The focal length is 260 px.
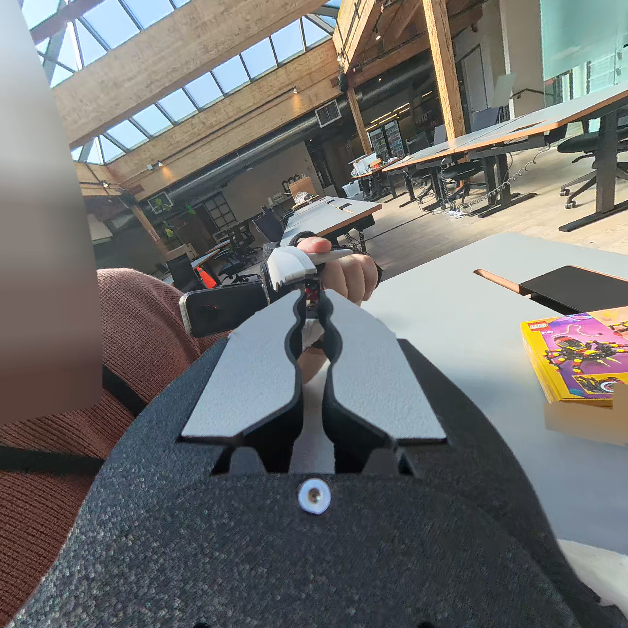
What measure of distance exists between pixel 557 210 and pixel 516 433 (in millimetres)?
2910

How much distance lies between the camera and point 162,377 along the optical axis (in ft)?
1.06

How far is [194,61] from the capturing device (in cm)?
337.0

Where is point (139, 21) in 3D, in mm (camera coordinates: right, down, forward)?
(-2550, -4267, 3843)

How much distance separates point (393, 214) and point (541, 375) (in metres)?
4.98

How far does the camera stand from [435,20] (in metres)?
3.33

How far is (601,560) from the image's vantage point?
0.16 metres

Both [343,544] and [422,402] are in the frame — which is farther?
[422,402]

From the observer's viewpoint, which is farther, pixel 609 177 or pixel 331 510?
pixel 609 177

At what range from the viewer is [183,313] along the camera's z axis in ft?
0.79

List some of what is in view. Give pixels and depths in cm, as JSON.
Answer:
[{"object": "table", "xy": [442, 305], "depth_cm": 55.8}]

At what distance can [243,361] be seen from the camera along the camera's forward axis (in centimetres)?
8.4

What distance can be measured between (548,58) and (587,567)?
589.1 centimetres

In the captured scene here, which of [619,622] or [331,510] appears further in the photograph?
[619,622]

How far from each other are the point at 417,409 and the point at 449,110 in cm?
504.9

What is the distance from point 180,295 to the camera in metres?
0.41

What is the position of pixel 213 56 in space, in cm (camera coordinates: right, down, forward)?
(-129.0, -329.7, 336.8)

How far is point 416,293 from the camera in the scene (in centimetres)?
64.4
